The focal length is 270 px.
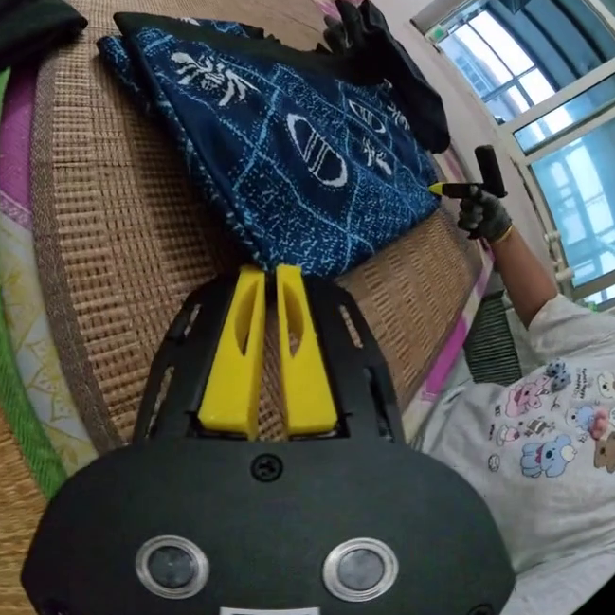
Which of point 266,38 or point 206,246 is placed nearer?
point 206,246

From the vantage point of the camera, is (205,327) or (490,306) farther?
(490,306)

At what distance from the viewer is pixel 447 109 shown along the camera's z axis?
3.601 feet

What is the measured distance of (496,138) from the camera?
103.3 cm

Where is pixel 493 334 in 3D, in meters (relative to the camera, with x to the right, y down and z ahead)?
(1.049, 0.183, 1.326)

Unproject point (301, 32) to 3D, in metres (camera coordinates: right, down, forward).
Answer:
(0.008, -0.641, 0.412)

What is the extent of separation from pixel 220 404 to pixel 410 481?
0.166 feet

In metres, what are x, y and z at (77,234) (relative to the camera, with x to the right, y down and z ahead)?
(-0.137, -0.039, 0.116)

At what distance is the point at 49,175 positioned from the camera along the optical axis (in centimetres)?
10.3

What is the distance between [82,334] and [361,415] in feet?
0.466

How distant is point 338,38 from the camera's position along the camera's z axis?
442mm

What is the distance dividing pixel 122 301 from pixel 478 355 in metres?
1.712

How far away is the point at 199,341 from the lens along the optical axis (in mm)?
82

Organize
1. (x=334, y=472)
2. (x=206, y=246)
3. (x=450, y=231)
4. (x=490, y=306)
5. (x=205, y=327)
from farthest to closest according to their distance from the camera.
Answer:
1. (x=490, y=306)
2. (x=450, y=231)
3. (x=206, y=246)
4. (x=205, y=327)
5. (x=334, y=472)

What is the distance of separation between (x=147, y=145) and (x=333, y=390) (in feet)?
0.693

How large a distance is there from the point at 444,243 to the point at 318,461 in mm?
580

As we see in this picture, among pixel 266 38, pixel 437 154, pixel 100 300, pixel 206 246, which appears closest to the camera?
pixel 100 300

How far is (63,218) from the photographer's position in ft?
0.363

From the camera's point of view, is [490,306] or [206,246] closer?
[206,246]

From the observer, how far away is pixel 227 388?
7.2 cm

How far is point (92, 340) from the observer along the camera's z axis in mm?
116

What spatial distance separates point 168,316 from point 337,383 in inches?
4.83

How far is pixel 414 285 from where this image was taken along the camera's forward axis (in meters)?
0.379
